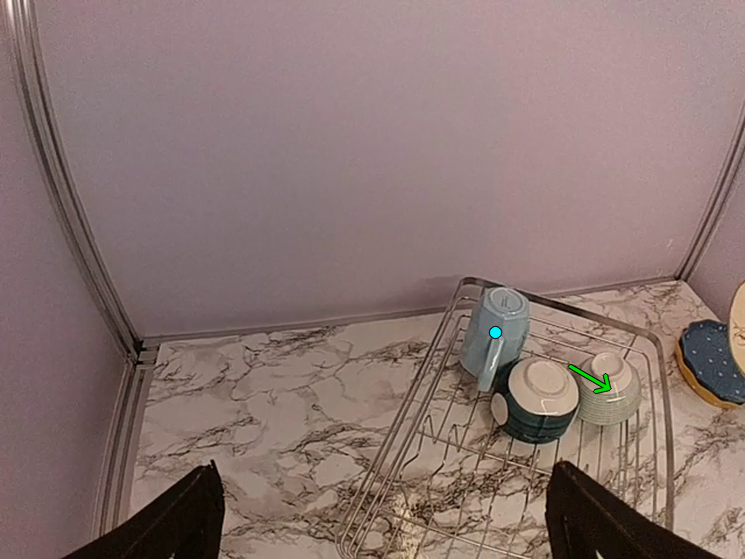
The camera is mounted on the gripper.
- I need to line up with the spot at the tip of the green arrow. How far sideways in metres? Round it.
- 0.29 meters to the right
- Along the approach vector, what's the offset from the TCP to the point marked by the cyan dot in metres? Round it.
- Approx. 0.33 meters
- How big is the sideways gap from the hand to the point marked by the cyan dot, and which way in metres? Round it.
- 0.14 meters to the right
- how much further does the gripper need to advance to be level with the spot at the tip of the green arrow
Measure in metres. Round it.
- Approx. 0.27 meters
